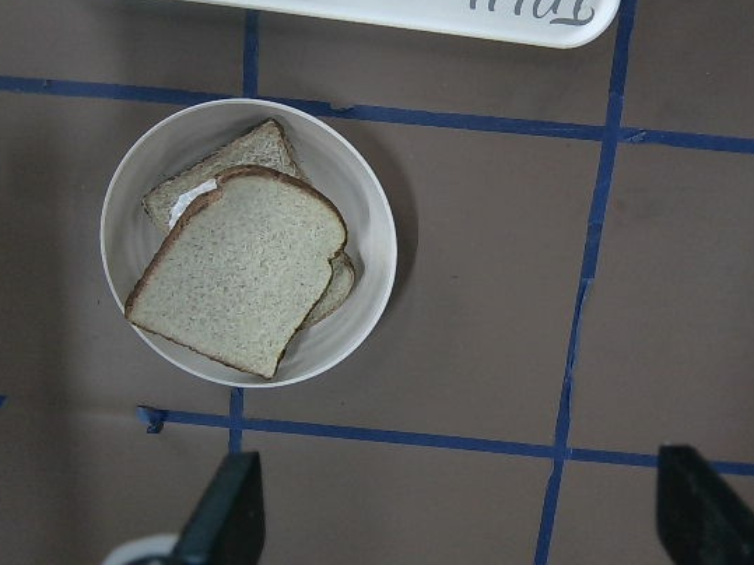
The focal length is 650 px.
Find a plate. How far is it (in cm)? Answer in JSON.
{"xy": [195, 132], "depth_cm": 43.0}
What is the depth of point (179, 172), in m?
0.45
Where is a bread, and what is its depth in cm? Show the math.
Position in the image: (241, 270)
Edges: (193, 348), (295, 179)
Apparent size = √((295 − 193)² + (348 − 179)²) = 197 px
True size ≈ 13.2 cm
Depth = focal length × true size ÷ apparent size = 650 × 13.2 ÷ 197 = 43.6 cm
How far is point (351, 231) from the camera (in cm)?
45.9
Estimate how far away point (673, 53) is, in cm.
42.6
